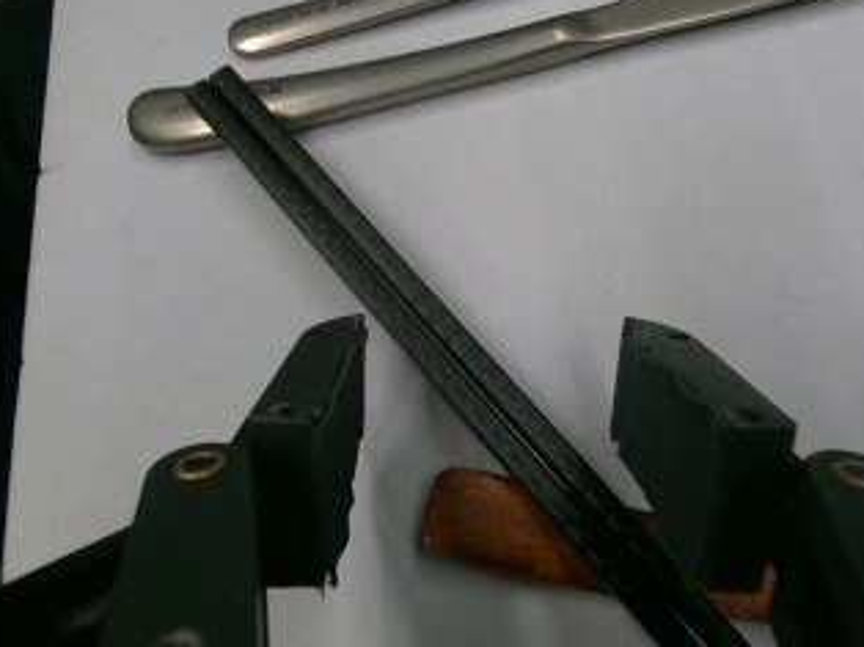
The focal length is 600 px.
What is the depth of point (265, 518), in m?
0.066
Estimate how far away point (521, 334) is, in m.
0.122
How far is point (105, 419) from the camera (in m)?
0.123
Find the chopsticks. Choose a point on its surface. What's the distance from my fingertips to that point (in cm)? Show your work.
Where the fingertips would meet: at (478, 351), depth: about 11.2 cm
Chopsticks: at (400, 298), depth: about 11.7 cm
Ahead = object depth - fingertip depth = 11.7 - 11.2 = 0.5 cm
Right of the fingertips: about -1.5 cm
Down from the fingertips: about -1.0 cm
Straight-line distance = sqrt(ahead^2 + right^2 + down^2) = sqrt(0.5^2 + (-1.5)^2 + (-1.0)^2) = 1.9 cm
